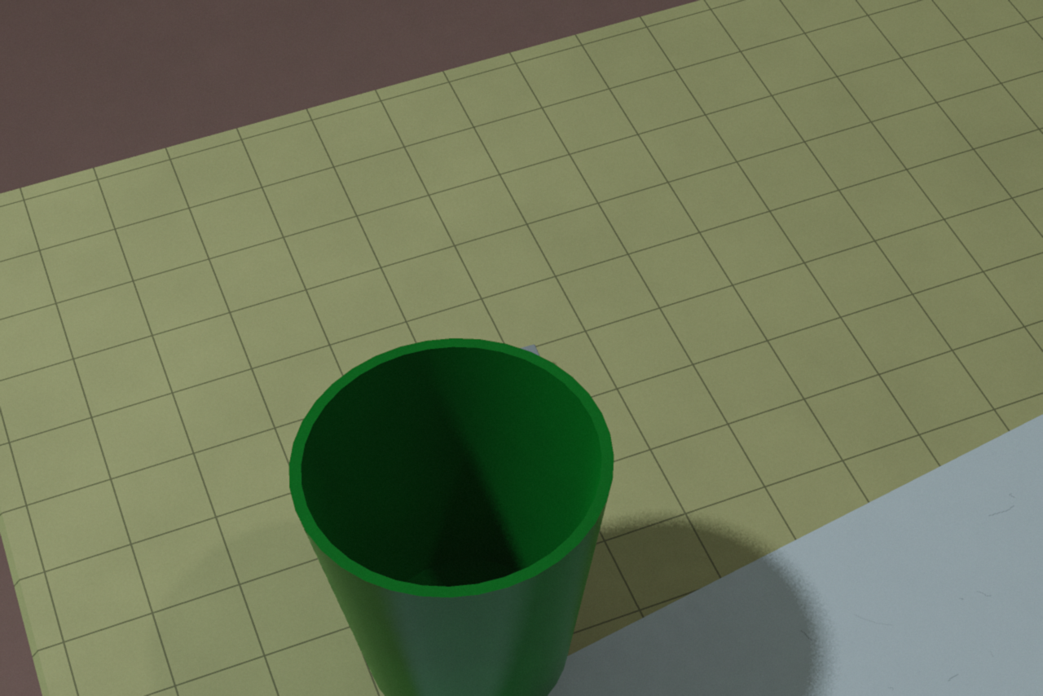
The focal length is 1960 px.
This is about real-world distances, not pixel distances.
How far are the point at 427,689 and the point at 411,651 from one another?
0.023 m

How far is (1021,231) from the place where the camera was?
2.091 feet

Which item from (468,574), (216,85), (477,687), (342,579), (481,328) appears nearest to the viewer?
(342,579)

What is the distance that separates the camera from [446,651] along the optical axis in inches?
18.82

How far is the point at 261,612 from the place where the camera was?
55.0 centimetres

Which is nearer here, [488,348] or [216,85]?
[488,348]

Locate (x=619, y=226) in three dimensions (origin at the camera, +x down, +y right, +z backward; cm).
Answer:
(-4.0, 3.2, -64.4)

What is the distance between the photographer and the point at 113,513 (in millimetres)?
574

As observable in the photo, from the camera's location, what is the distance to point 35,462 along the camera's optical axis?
587 mm

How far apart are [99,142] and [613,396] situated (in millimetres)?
1261

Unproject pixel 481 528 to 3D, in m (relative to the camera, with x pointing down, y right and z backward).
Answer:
(0.050, -0.011, -0.544)

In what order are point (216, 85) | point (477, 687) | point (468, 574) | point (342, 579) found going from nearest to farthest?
point (342, 579) → point (477, 687) → point (468, 574) → point (216, 85)

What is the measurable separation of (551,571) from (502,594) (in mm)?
13

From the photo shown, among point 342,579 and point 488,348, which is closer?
point 342,579

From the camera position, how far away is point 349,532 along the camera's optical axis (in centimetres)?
51.4

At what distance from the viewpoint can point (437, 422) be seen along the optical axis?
0.518 m

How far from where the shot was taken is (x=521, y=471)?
0.524 metres

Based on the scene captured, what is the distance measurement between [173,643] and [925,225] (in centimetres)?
27.7

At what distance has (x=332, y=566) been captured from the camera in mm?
464

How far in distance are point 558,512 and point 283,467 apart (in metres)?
0.103

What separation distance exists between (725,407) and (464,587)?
6.41 inches

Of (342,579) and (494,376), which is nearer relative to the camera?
(342,579)

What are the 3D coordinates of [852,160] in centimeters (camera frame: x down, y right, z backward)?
(-6.3, 11.2, -66.1)
